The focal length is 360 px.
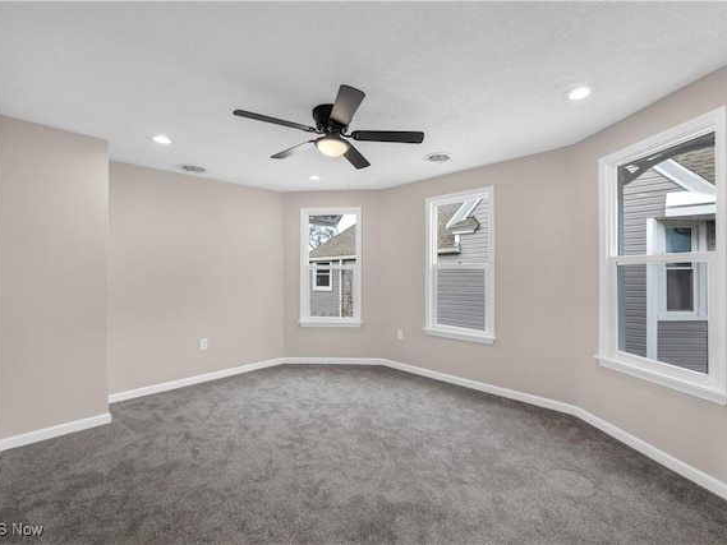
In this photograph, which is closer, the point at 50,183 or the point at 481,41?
the point at 481,41

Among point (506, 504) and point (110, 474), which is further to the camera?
point (110, 474)

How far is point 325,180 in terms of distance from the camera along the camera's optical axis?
178 inches

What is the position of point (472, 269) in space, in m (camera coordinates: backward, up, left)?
(-4.19, 0.03, -1.28)

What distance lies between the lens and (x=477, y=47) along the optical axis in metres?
1.84

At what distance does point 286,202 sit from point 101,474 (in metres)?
3.61

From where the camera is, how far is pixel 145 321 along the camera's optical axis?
13.2ft

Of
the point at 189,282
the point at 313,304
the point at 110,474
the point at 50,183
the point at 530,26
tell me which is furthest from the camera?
the point at 313,304

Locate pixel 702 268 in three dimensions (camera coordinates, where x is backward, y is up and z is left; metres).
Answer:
(-2.27, 0.02, -2.23)

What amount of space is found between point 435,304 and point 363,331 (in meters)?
1.16

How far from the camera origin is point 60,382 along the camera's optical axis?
305 centimetres

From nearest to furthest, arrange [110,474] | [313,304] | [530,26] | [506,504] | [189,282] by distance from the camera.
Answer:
[530,26], [506,504], [110,474], [189,282], [313,304]

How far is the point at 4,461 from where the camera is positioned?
2.62 meters

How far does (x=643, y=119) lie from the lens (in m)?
2.50

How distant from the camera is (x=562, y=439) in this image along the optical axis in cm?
275

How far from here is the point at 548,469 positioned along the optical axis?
2.35 metres

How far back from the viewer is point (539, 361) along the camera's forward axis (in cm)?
349

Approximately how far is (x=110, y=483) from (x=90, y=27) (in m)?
2.54

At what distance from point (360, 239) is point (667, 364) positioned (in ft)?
11.7

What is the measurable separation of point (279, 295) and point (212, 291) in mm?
904

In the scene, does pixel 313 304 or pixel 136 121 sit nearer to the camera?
pixel 136 121

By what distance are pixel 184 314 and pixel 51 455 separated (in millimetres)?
1797

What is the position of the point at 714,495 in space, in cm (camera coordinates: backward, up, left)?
(-201, -130, -205)
